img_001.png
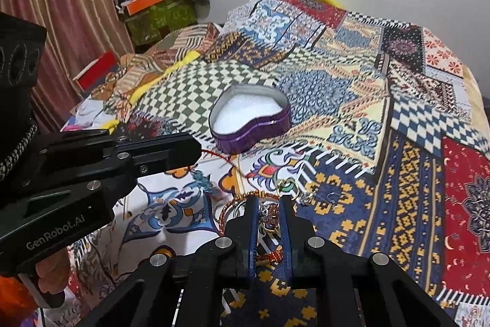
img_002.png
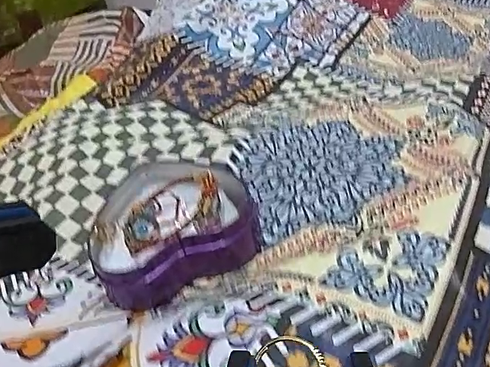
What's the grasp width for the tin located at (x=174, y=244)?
around 9.8 centimeters
